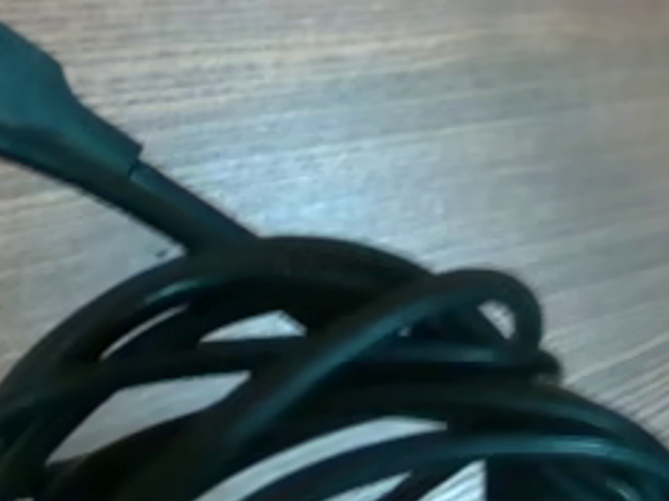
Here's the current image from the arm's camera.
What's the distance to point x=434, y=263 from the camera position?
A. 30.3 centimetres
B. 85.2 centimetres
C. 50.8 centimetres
A
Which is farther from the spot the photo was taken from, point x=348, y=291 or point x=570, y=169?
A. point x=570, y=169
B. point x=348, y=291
A
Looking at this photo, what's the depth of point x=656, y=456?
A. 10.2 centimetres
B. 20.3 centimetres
A
